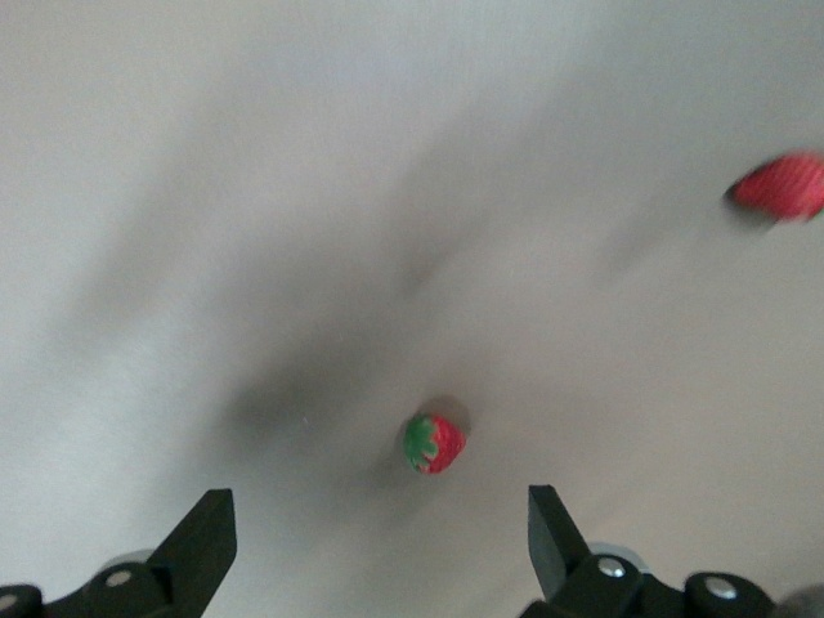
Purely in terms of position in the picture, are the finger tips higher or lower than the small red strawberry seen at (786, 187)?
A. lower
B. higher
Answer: A
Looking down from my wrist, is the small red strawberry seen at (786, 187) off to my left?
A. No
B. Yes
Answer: A
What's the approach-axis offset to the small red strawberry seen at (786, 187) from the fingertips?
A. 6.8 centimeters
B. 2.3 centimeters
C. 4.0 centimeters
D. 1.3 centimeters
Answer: A
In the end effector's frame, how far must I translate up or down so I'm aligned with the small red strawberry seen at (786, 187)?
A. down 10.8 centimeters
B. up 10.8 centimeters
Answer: B
